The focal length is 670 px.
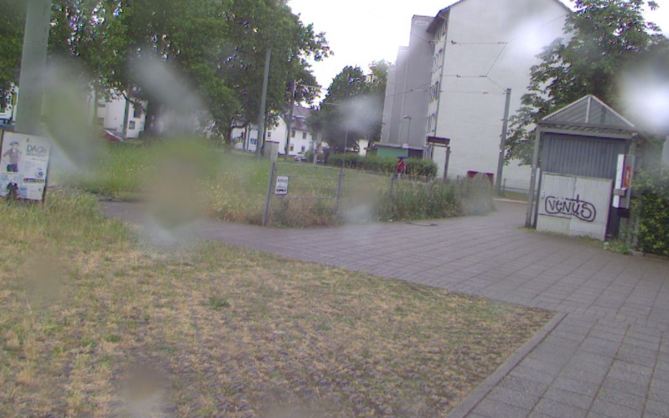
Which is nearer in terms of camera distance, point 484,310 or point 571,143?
point 484,310

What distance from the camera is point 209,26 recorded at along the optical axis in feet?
107

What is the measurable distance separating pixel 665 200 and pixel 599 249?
164cm

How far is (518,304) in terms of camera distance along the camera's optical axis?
24.4ft

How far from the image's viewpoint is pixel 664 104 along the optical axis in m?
34.9

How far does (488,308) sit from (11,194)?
6.40 m

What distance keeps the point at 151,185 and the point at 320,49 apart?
110ft

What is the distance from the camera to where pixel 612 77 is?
38.1 metres

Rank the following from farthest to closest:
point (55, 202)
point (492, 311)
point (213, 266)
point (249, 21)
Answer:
point (249, 21) > point (55, 202) > point (213, 266) > point (492, 311)

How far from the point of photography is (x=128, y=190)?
1535cm

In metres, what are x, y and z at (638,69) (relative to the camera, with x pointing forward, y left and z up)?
(38.45, -17.43, 7.73)

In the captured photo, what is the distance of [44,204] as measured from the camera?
9134 millimetres

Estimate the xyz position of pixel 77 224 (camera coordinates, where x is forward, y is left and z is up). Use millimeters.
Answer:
(8696, 3388, -187)

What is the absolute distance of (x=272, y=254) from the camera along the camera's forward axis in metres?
8.75

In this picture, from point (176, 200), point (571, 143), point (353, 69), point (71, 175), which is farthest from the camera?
point (353, 69)

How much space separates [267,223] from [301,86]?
46.4 m

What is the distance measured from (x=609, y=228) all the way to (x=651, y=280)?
592 centimetres

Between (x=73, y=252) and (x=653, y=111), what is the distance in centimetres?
3671

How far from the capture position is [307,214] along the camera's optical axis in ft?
41.9

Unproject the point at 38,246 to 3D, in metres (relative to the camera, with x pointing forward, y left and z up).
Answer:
(7.53, 3.38, -0.40)

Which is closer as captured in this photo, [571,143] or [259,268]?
[259,268]

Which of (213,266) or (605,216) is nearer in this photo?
(213,266)

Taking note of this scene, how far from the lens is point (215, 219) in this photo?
1223 cm
